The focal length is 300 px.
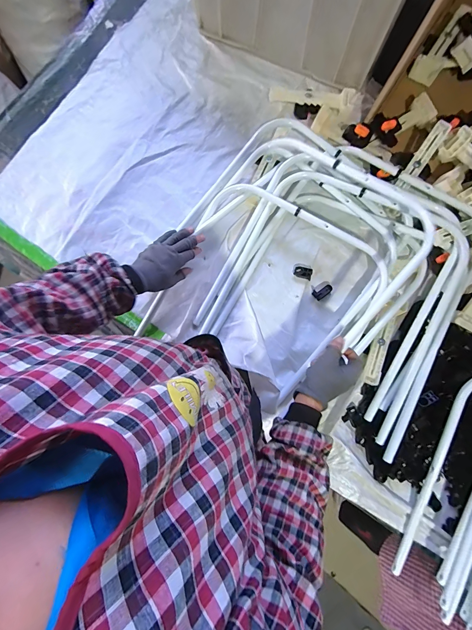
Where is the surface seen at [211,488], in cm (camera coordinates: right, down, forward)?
(-1.7, 11.9, 20.3)

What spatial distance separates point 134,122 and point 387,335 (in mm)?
792

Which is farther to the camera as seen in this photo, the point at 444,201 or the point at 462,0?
the point at 462,0

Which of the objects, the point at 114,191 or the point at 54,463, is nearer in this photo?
the point at 54,463

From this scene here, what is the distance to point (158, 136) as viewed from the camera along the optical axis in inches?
29.38

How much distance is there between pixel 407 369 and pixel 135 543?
0.592 m

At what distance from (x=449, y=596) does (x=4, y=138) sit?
1.370 meters

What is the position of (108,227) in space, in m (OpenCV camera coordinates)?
(-0.302, -0.207, 0.704)

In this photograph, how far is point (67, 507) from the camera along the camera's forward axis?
15.9cm

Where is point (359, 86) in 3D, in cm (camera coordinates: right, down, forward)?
(30.3, -56.0, 72.8)

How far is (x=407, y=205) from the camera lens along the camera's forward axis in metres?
0.566

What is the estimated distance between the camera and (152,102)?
2.502 ft

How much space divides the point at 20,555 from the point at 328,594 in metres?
1.628

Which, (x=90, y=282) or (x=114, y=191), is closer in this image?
(x=90, y=282)

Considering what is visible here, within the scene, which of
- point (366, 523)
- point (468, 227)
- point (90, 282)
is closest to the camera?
point (90, 282)

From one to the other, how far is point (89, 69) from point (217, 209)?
0.548m

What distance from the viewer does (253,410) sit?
50.4 cm

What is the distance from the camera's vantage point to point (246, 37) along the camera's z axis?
2.536ft

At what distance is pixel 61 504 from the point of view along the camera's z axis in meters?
0.158

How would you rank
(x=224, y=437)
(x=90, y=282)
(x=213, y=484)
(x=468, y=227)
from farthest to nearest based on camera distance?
(x=468, y=227), (x=90, y=282), (x=224, y=437), (x=213, y=484)

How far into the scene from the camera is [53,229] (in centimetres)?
69.7

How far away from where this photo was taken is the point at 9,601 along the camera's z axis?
0.416 ft

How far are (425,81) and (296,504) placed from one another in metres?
0.982
